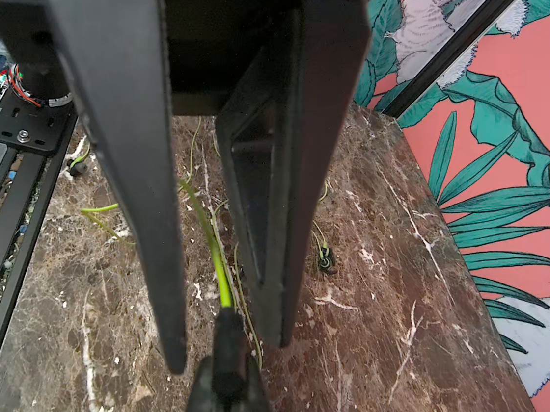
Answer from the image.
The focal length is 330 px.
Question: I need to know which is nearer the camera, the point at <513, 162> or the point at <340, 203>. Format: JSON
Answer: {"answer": "point at <340, 203>"}

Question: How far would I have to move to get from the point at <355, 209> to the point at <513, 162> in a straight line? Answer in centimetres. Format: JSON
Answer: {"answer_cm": 31.8}

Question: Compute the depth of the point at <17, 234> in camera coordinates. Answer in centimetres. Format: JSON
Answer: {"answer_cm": 30.8}

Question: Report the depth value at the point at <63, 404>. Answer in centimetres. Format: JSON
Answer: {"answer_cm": 26.6}

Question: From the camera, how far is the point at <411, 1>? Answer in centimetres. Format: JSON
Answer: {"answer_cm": 70.8}

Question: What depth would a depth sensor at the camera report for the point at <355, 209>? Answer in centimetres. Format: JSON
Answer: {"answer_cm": 61.0}

